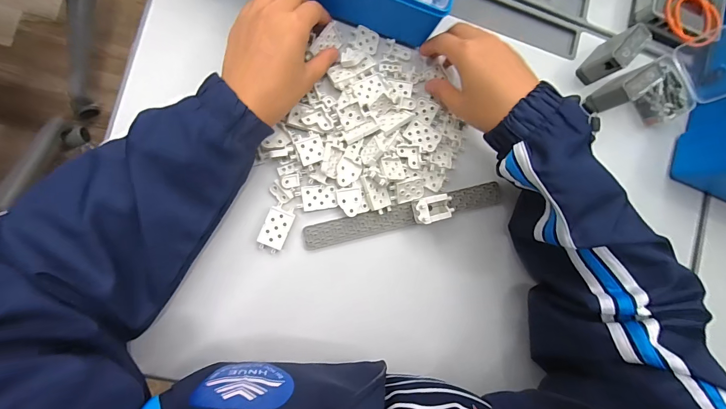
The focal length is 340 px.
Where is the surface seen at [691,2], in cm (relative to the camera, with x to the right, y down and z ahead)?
(39.7, -24.4, 40.6)

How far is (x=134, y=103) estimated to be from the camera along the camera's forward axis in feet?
1.091

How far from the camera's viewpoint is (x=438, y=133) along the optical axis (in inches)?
14.32

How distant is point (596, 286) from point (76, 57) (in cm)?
106.4

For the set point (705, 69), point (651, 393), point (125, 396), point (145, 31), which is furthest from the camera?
point (705, 69)

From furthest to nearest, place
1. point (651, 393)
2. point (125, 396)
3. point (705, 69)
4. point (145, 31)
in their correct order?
point (705, 69)
point (145, 31)
point (651, 393)
point (125, 396)

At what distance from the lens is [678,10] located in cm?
40.0

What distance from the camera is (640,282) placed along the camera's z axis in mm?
285

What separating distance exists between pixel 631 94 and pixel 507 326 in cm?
29.2

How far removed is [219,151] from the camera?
0.270m

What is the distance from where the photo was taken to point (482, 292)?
38.1cm

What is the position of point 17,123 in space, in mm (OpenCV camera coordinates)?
(-874, -205, 850)

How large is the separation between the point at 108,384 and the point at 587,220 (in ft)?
1.193

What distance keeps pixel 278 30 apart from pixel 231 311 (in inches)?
10.60

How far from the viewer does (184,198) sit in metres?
0.270

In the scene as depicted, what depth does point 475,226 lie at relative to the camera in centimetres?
38.7

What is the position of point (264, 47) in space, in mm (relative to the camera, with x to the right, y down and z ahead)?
(-79, -127, 272)

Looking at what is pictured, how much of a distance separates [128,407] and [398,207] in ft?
0.894

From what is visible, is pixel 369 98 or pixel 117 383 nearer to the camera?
pixel 117 383

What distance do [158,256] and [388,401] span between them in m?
0.210

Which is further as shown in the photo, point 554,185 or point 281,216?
point 281,216

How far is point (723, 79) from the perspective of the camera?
399 millimetres

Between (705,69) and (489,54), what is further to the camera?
(705,69)
